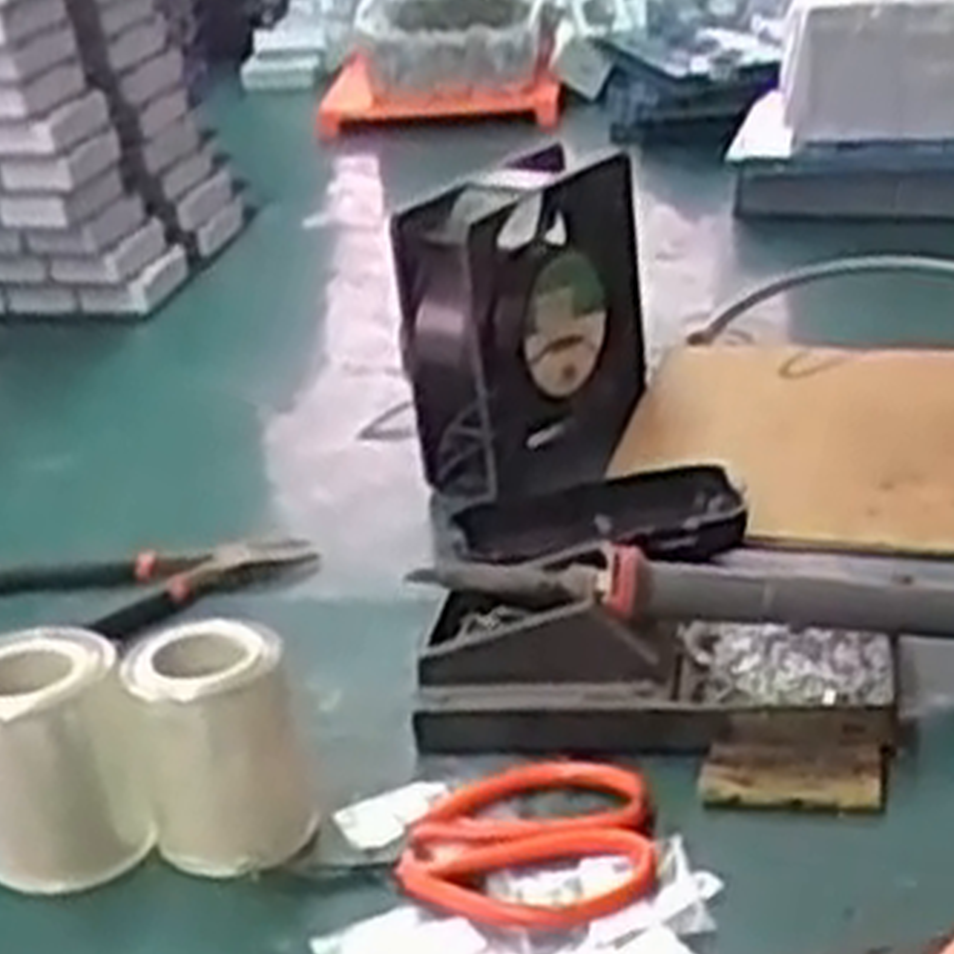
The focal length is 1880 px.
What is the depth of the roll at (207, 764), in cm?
57.5
